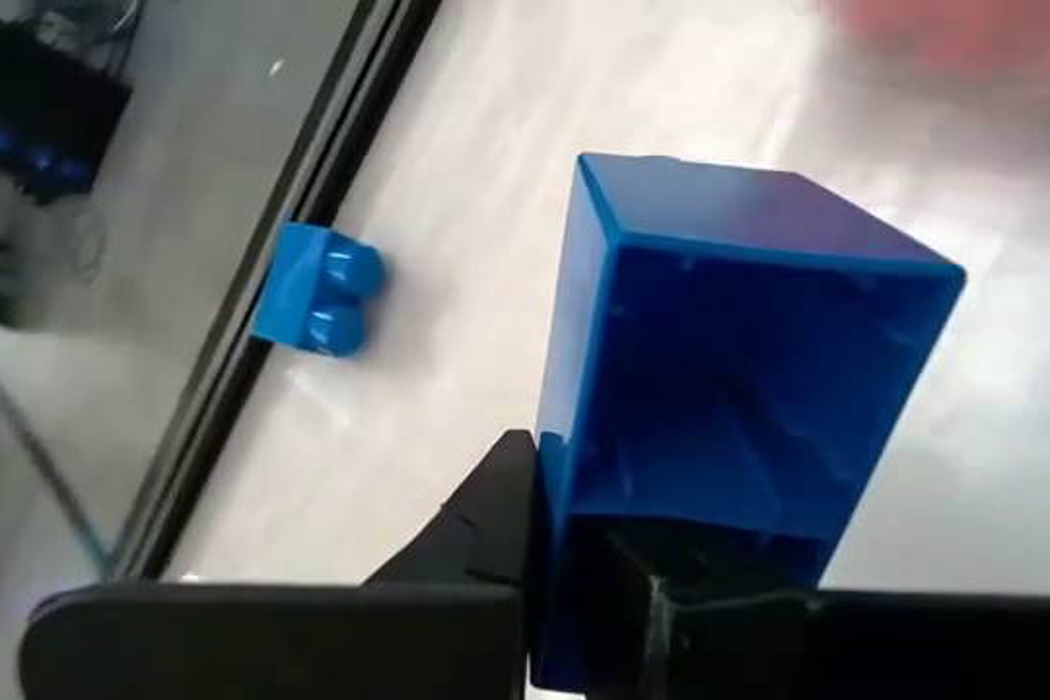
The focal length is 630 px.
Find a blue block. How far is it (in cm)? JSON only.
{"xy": [755, 308], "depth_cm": 10.4}
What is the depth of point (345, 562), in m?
0.319
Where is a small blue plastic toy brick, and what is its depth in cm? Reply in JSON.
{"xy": [327, 273], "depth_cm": 31.2}
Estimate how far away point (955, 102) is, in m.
0.208
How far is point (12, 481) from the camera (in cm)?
238.6
